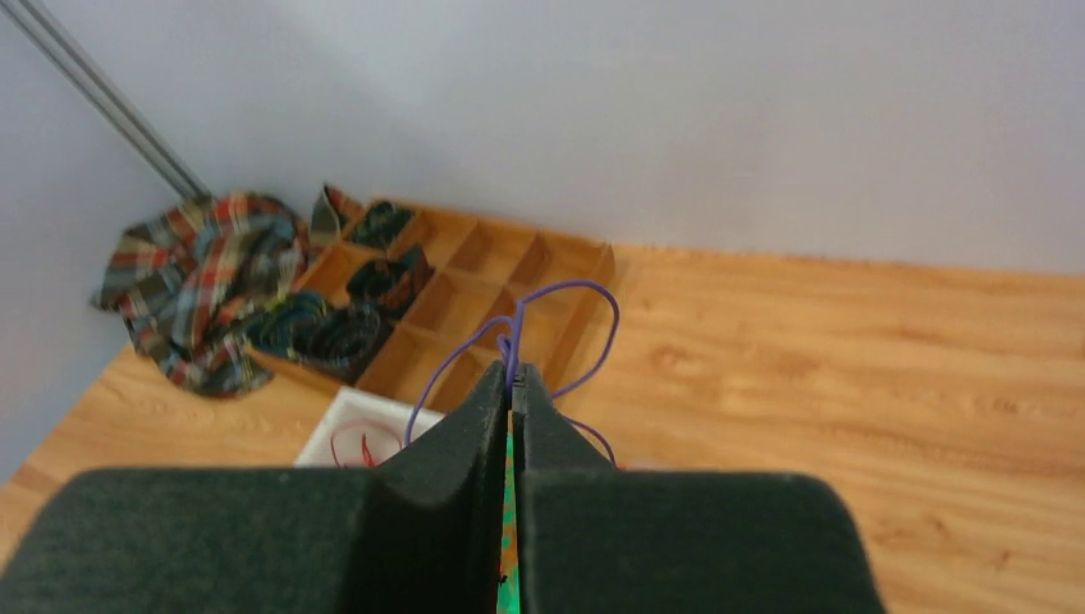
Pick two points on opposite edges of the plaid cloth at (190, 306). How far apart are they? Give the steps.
Physical span ≈ 26.2 cm
Opposite edges: (168, 377), (226, 195)
Span in the image = √((226 - 168)² + (377 - 195)²) = 191 px
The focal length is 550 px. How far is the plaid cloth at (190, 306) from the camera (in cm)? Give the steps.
Distance from the camera = focal length × physical span / span in the image = 550 × 26.2 / 191 = 75.4 cm
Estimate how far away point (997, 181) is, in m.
0.46
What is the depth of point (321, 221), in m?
0.77
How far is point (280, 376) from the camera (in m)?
0.66
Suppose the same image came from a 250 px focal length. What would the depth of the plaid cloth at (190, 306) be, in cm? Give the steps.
Distance from the camera = focal length × physical span / span in the image = 250 × 26.2 / 191 = 34.3 cm
